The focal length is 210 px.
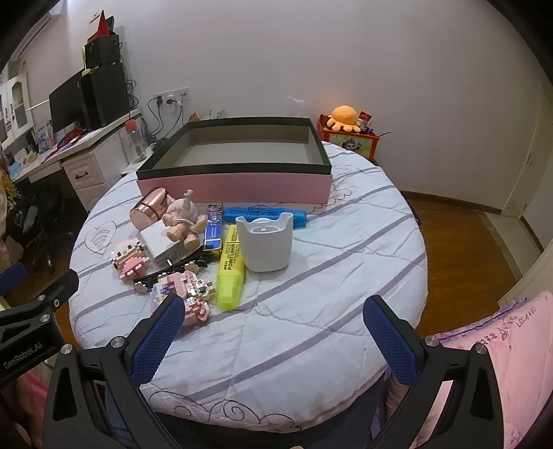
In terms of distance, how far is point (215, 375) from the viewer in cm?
14.2

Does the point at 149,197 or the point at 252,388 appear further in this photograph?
the point at 149,197

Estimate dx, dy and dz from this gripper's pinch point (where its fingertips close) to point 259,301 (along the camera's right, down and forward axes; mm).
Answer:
(-14, 23, 64)

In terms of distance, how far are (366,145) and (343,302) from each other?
1108mm

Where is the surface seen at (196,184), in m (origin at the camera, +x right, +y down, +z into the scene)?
(-0.106, -0.072, 0.278)

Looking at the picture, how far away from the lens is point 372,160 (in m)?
1.089

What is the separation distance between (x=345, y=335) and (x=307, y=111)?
1262mm

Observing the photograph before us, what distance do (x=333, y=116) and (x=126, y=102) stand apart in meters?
1.263

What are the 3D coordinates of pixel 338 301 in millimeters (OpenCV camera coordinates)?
(63, 62, 190)

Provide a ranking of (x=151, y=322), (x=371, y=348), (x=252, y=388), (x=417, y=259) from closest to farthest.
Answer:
(x=151, y=322)
(x=252, y=388)
(x=371, y=348)
(x=417, y=259)

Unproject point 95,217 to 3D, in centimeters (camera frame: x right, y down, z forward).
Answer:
(-30.7, -3.4, 27.5)

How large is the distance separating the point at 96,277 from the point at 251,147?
0.374m

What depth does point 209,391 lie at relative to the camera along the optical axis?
5.18 inches

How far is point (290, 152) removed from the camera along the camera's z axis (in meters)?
0.405

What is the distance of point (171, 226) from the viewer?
22.7cm

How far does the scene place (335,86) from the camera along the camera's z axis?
0.976 meters

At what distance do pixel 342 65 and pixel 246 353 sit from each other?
4.457ft

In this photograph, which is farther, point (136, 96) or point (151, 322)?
point (136, 96)

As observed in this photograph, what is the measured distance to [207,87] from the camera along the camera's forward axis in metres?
0.994

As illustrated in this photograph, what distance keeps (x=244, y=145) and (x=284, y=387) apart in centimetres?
43.9

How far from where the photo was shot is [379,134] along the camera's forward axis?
46.15 inches

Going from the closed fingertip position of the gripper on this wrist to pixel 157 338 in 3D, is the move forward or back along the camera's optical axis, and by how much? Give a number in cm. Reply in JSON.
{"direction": "back", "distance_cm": 5.4}

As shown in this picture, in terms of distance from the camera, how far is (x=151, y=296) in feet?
0.561

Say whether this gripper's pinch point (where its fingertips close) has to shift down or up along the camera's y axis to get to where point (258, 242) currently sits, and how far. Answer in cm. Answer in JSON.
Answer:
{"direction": "up", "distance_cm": 3.1}

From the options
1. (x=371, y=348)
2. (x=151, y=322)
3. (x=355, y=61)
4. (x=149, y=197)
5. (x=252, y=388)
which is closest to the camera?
(x=151, y=322)

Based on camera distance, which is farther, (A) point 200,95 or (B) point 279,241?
(A) point 200,95

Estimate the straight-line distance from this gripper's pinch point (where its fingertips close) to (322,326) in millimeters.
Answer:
75
